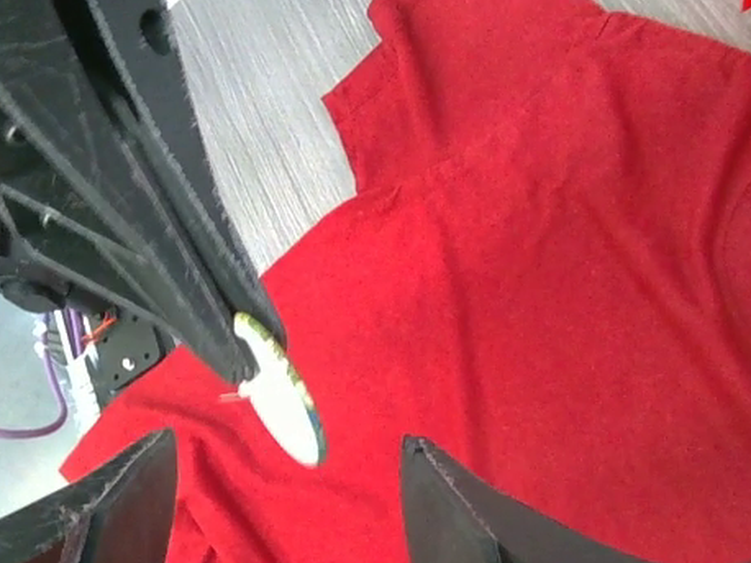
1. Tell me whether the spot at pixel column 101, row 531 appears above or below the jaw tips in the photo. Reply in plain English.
The spot at pixel column 101, row 531 appears below the jaw tips in the photo.
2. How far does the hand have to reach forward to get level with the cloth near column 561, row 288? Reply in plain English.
The approach depth from the fingertips to the cloth near column 561, row 288 is about 0.224 metres.
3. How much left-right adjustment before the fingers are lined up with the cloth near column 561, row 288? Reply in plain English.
Lining my fingers up with the cloth near column 561, row 288 takes a sideways move of 0.173 metres right.
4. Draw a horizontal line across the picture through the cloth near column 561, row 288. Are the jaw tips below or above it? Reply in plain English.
The jaw tips appear below the cloth near column 561, row 288 in the picture.
